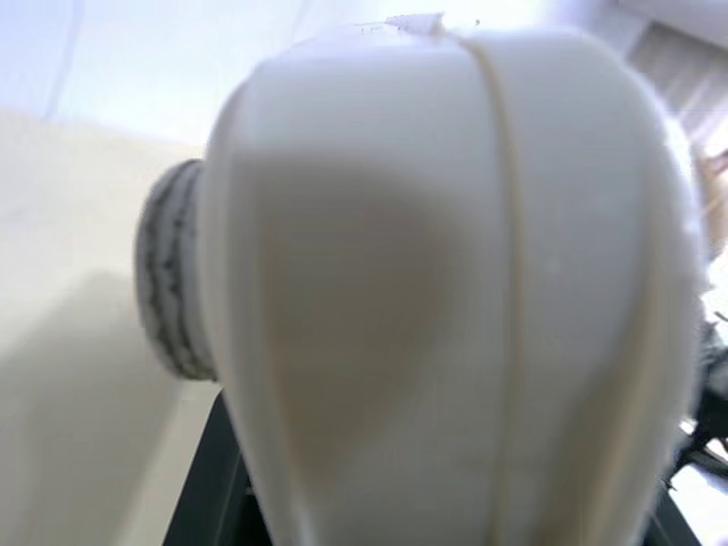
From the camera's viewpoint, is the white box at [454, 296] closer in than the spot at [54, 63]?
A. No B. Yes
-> B
